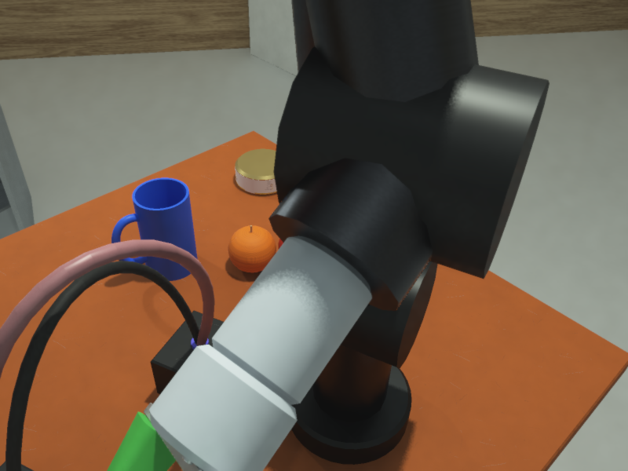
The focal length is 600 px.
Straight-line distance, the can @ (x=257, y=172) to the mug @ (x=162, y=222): 23.0 cm.
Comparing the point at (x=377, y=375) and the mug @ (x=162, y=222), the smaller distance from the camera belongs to the point at (x=377, y=375).
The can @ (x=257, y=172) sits 89.7 cm from the camera.
